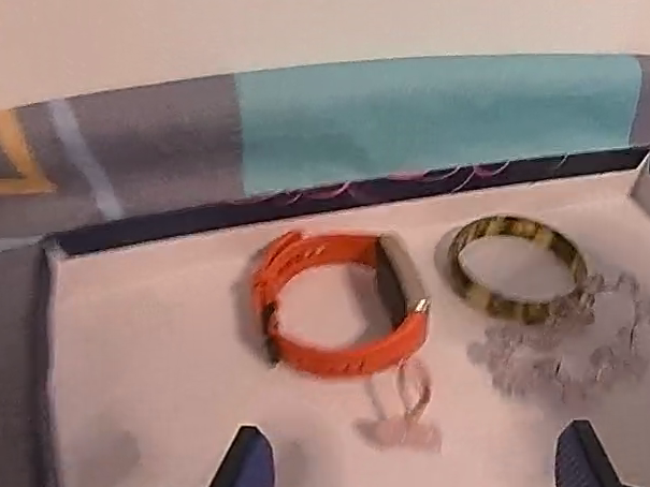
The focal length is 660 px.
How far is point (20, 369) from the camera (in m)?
0.214
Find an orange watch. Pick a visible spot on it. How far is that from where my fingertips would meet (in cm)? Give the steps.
Where the fingertips would meet: pixel (411, 443), depth ≈ 13.1 cm
Orange watch: pixel (403, 293), depth ≈ 23.9 cm
Ahead = object depth − fingertip depth = 23.9 − 13.1 = 10.8 cm
Right of the fingertips ≈ -0.3 cm
Down from the fingertips ≈ -2.7 cm
Distance = √(ahead² + right² + down²) = √(10.8² + (-0.3)² + (-2.7)²) = 11.1 cm
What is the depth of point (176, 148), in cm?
30.7
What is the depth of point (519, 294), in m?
0.276
